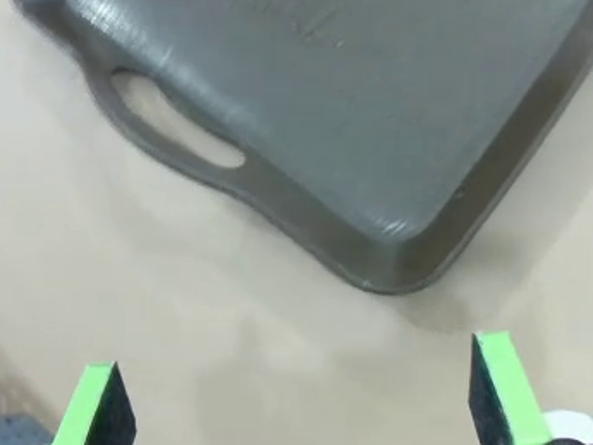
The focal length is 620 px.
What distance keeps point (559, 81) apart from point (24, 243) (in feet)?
0.925

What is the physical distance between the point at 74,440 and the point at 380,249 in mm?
181

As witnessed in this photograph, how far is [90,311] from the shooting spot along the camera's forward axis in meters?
0.307

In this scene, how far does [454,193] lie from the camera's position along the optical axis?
0.895 ft

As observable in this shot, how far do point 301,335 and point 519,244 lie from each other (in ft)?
0.352

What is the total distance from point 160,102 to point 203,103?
0.077 feet

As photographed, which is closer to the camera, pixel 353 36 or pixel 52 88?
pixel 353 36

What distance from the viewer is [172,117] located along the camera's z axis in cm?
30.4

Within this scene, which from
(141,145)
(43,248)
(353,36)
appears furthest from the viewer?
(43,248)

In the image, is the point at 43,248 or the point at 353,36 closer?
the point at 353,36

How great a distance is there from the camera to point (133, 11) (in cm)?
31.7

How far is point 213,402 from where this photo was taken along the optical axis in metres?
0.289

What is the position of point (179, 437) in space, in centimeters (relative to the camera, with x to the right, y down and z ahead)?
(-5.6, 10.6, 29.0)

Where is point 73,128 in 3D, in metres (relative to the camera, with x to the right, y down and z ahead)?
(-0.121, -0.051, 0.322)

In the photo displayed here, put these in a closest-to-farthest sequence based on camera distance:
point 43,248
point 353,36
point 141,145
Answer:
1. point 141,145
2. point 353,36
3. point 43,248

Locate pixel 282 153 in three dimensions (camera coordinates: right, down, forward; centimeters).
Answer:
(-0.6, -3.2, 29.1)

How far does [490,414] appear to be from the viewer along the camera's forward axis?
11.8 cm

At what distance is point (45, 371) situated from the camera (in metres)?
0.309

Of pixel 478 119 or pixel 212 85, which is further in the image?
pixel 212 85

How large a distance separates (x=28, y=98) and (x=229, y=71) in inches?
4.89

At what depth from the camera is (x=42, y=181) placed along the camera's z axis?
322 mm

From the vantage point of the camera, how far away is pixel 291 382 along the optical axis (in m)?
0.283

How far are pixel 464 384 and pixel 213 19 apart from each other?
21.5cm
